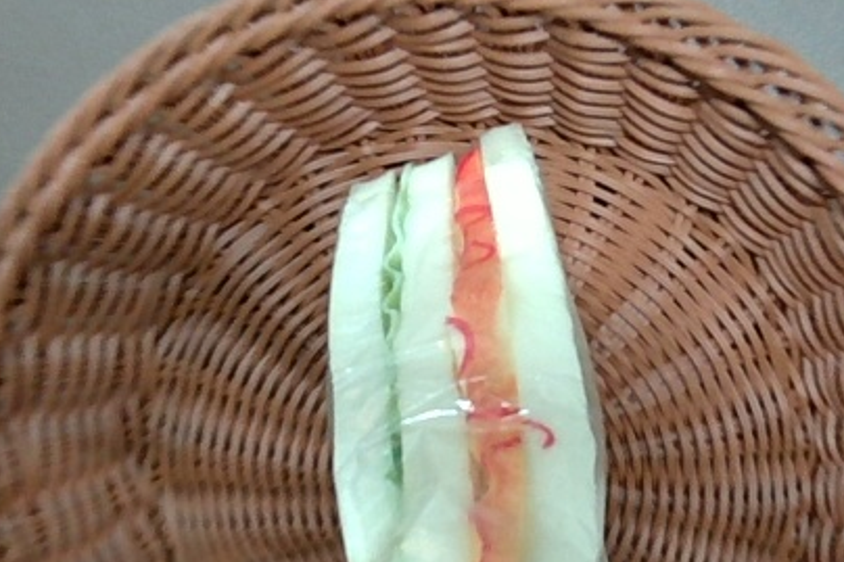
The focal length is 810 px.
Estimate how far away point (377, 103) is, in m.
0.231
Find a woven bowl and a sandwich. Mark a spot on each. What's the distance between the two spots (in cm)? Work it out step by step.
Woven bowl: pixel (786, 389), depth ≈ 25.6 cm
Sandwich: pixel (462, 494), depth ≈ 15.2 cm
Difference in the image plane ≈ 9.4 cm
Depth difference = 25.6 − 15.2 = 10.4 cm
Distance = √(difference in the image plane² + depth difference²) = √(9.4² + 10.4²) = 14.0 cm
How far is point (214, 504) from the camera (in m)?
0.267
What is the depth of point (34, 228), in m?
0.210
